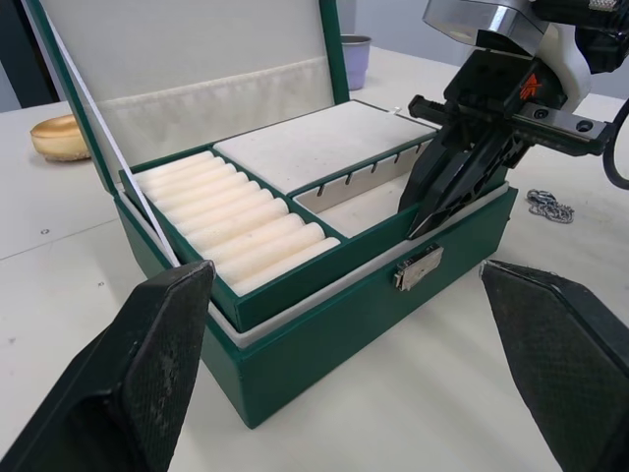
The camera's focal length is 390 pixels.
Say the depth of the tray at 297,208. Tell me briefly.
Depth: 22.6 cm.

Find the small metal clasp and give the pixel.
418,268

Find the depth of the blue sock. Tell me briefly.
I don't see a blue sock.

